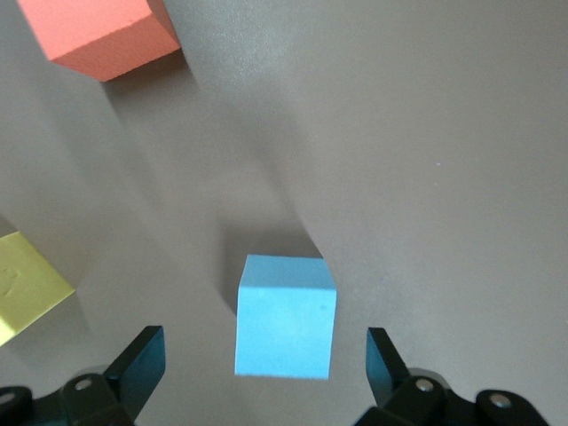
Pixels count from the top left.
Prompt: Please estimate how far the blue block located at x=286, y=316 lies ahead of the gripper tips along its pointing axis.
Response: 1.9 in

